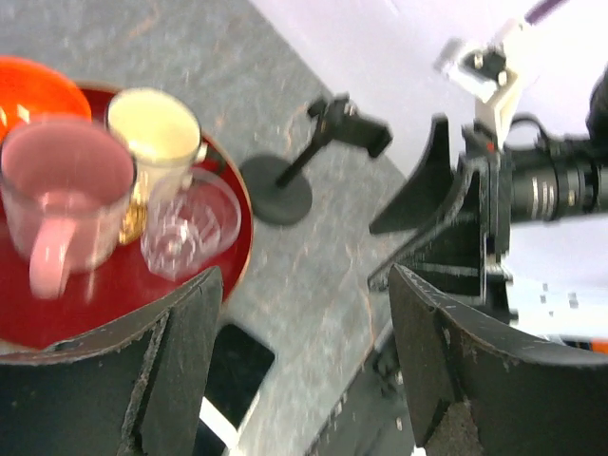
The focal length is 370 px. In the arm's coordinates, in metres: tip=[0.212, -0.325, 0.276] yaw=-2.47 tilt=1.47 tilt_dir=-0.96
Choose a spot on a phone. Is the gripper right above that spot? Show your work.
Phone: at (241, 361)
Going straight down, the gripper lands at: (163, 384)
Gap right in the picture ≈ 0.071 m
Gap up in the picture ≈ 0.028 m
Picture right, in the arm's axes = (cos(yaw), sin(yaw)) = (cos(-2.47), sin(-2.47)) = (-0.783, -0.622)
Picture up, in the arm's axes = (-sin(yaw), cos(yaw)) = (0.622, -0.783)
Move = gap right * picture right + gap up * picture up = 0.071 * (-0.783, -0.622) + 0.028 * (0.622, -0.783) = (-0.038, -0.066) m
Target = tip + move = (0.212, -0.325) + (-0.038, -0.066) = (0.174, -0.391) m
Distance to move = sqrt((-0.038)^2 + (-0.066)^2) = 0.076 m
Lined up (within 0.02 m)? 0.076 >= 0.02, so no
